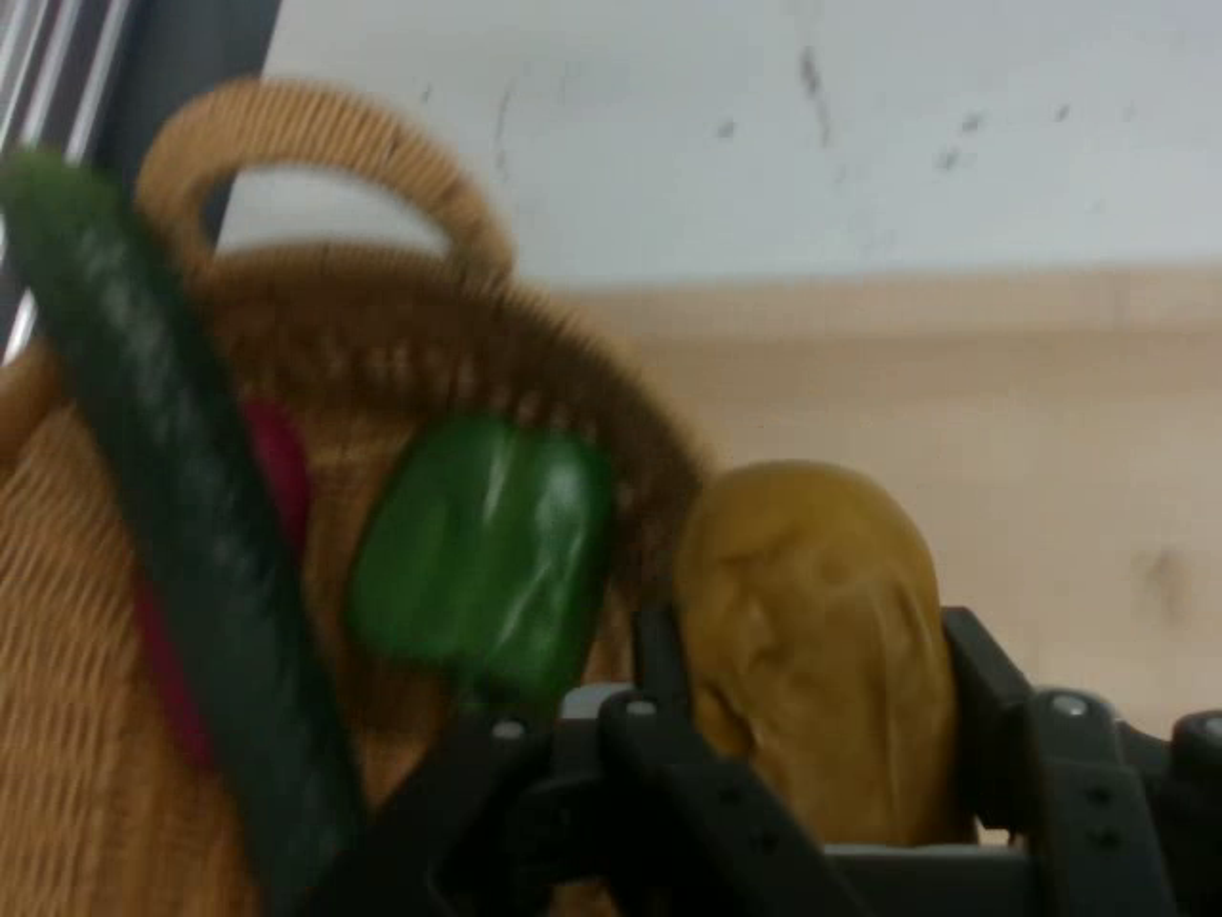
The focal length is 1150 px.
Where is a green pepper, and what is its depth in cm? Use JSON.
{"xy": [485, 554], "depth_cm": 30.5}
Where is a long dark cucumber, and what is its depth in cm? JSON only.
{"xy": [184, 514], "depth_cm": 29.3}
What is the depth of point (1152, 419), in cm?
35.7
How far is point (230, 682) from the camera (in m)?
0.293
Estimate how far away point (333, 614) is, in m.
0.368
